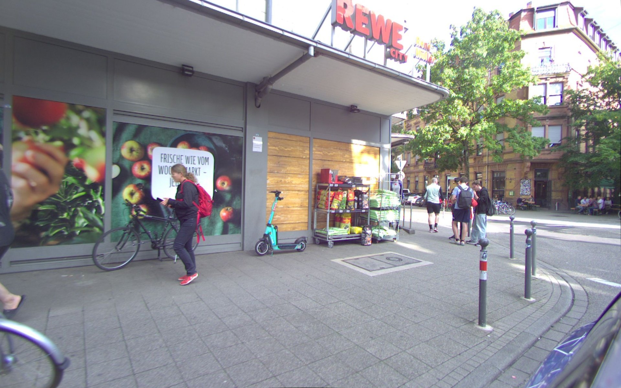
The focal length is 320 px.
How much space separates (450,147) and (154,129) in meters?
28.3

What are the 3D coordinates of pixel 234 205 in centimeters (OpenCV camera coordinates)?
(-145, 30, 655)

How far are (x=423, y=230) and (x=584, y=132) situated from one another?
25851 millimetres

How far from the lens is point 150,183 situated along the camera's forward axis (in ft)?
18.6

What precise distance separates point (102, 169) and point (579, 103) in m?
38.0

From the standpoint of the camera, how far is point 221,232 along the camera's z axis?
6.38m

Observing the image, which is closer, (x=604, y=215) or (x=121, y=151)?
(x=121, y=151)

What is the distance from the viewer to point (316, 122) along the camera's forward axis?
25.4 ft

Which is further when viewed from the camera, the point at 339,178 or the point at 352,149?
the point at 352,149

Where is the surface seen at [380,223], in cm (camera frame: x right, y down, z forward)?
(191, 84, 826)

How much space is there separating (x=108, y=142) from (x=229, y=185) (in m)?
2.19

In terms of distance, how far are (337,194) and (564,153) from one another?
98.1 feet

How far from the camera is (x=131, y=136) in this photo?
216 inches

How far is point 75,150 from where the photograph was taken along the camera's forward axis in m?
5.04

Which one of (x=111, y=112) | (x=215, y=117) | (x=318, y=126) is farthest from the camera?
(x=318, y=126)

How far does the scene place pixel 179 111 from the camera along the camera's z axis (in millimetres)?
5910

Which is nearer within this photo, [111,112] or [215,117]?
[111,112]

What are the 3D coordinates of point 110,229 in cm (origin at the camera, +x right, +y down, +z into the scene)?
(-296, 57, 486)

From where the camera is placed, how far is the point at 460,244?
8452 millimetres

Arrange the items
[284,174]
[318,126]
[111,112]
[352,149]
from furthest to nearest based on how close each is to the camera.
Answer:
1. [352,149]
2. [318,126]
3. [284,174]
4. [111,112]

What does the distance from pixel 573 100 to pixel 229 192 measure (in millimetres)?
34355

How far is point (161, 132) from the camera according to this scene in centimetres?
572

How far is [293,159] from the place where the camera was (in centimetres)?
736
